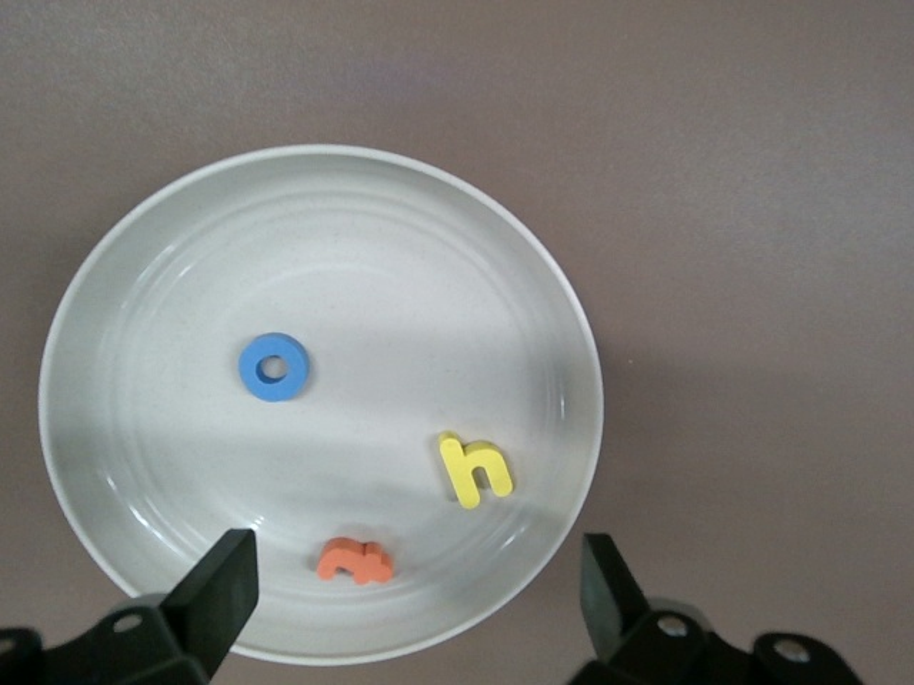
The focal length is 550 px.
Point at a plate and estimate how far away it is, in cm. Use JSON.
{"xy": [436, 320], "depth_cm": 21.5}
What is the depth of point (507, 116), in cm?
20.6
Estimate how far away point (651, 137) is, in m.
0.214
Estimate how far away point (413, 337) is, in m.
0.215
